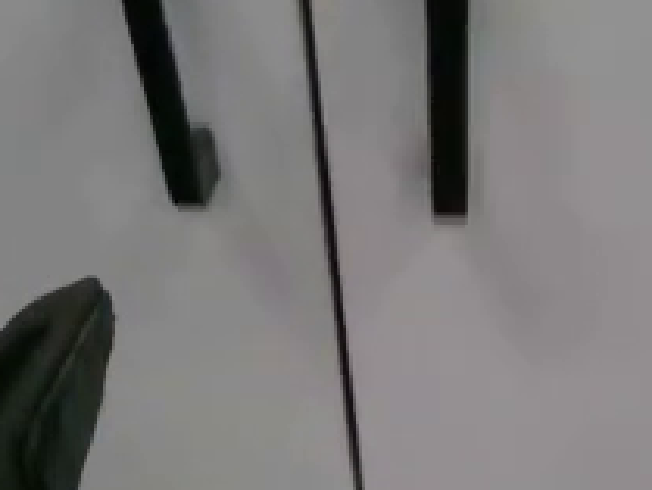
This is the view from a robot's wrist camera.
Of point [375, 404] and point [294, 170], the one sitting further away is point [375, 404].
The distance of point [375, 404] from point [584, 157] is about 137 millimetres.
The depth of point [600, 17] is 300 millimetres.
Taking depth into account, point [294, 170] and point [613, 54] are 108 millimetres apart.
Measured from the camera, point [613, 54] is 307 millimetres away.
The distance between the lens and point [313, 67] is 327 millimetres.
